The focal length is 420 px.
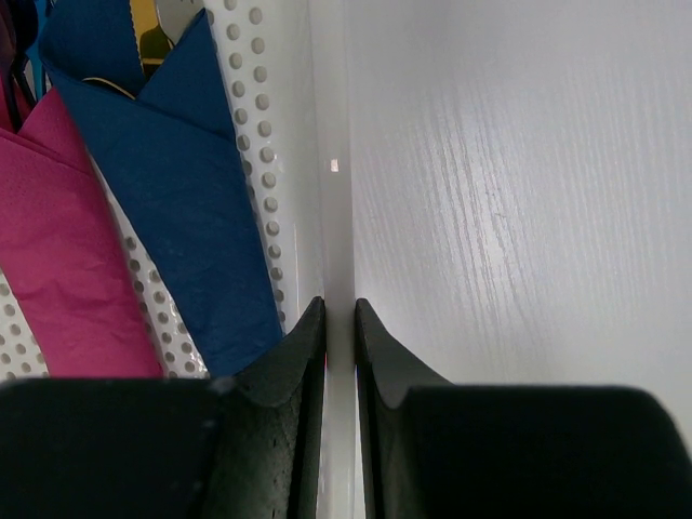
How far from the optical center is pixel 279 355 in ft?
0.314

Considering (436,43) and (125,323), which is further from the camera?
(125,323)

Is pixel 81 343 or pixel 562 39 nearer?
pixel 562 39

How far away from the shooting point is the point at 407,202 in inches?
8.20

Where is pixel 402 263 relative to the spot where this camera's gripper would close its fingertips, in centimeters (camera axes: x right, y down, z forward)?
(3.1, -1.6, 6.8)

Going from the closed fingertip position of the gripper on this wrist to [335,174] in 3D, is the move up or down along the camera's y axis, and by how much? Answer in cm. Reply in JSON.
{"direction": "up", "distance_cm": 5.7}

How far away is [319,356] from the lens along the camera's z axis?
0.106 m

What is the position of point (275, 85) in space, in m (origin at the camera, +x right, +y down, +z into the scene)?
(-0.033, -0.080, 0.194)

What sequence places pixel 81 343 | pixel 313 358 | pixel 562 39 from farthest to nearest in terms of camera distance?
pixel 81 343, pixel 562 39, pixel 313 358

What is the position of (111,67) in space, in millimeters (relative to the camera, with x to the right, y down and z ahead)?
(-103, -84, 184)

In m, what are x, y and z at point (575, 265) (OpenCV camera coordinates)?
(0.116, 0.003, 0.214)

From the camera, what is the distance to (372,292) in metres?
0.222

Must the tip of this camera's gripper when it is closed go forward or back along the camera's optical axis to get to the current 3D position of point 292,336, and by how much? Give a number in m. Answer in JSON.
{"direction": "back", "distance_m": 0.040}

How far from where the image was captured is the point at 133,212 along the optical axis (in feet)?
0.652

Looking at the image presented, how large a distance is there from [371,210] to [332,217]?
2.0 cm

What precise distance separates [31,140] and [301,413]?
195 mm

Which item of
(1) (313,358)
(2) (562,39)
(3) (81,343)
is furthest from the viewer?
(3) (81,343)

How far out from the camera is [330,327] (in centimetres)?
13.8

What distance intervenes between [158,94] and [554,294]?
212 mm

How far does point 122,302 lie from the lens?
211 mm

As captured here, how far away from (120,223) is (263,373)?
0.168 meters

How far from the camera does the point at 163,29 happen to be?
0.604ft

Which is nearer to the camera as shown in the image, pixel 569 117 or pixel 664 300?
pixel 569 117

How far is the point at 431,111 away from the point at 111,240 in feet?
0.544

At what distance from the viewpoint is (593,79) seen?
189mm

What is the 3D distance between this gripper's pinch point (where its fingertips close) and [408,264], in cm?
7.7

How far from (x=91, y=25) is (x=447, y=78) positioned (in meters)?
0.156
